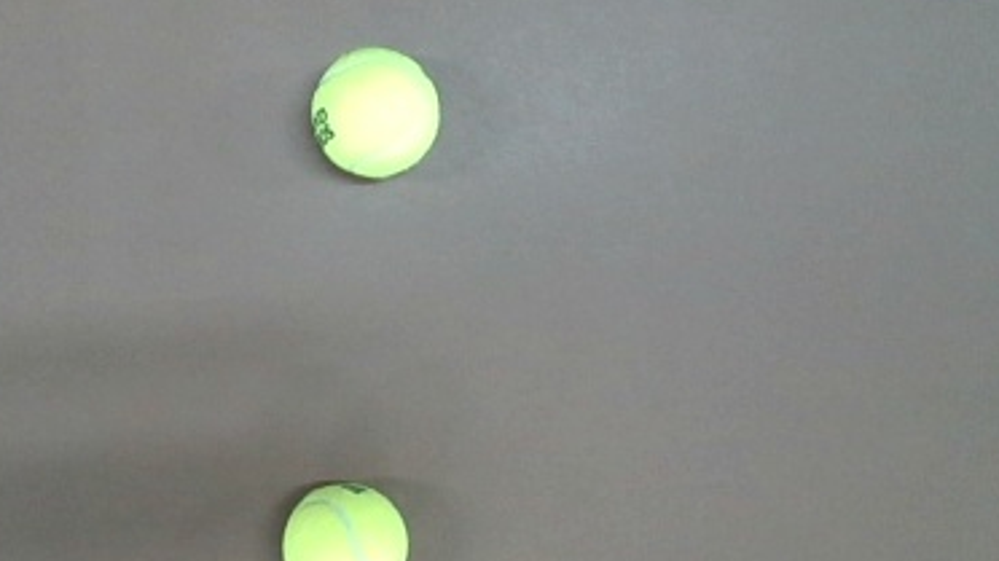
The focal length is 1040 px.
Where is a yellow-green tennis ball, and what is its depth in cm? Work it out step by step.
Location: (342, 548)
Edges: (283, 547), (406, 547)
Span in the image = 406 − 283 = 123 px
Real span ≈ 6.5 cm
Depth = focal length × real span ÷ span in the image = 1040 × 6.5 ÷ 123 = 55.0 cm
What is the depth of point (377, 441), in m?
0.591
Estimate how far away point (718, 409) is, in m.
0.590
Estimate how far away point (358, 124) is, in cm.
52.8
